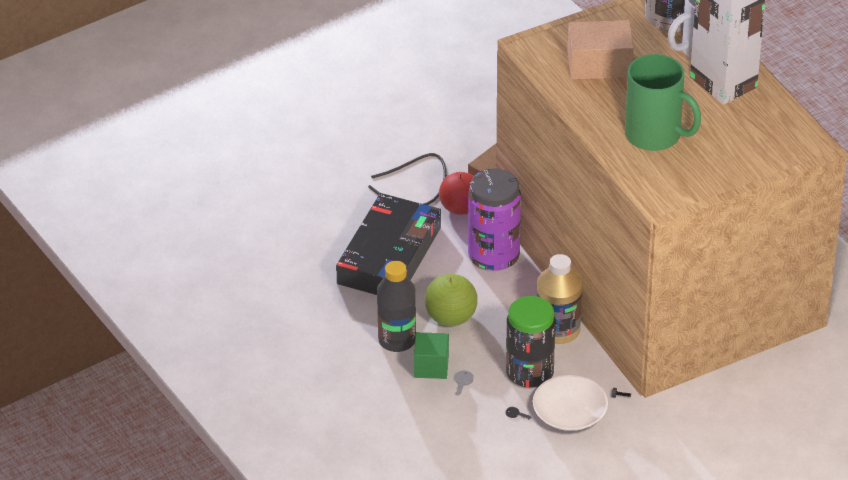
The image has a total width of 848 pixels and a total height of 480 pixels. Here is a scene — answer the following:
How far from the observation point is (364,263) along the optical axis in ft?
14.43

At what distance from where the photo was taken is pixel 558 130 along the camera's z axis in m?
4.21

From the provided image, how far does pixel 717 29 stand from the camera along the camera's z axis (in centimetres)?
413.0

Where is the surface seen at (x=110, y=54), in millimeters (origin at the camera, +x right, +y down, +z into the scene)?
(-507, -300, 4818)

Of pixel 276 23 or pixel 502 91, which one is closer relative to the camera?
pixel 502 91

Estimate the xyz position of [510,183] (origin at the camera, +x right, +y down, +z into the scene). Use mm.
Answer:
(127, -83, 4368)

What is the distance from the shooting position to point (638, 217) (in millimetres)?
4054

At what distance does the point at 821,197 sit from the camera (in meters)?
4.16

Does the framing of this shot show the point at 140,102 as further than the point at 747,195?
Yes

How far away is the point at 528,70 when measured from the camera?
4258 millimetres

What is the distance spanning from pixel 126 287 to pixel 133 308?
46 millimetres

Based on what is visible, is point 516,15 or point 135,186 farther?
point 516,15

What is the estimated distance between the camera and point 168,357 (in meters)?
4.32

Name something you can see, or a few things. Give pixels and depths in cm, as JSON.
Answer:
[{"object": "mug", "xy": [657, 103], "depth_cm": 407.1}, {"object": "jar", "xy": [494, 219], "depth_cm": 436.5}]

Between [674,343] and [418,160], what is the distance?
61.7 centimetres

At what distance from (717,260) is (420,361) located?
0.46 m

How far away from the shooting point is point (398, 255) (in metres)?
4.41

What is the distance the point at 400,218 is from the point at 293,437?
0.44 m
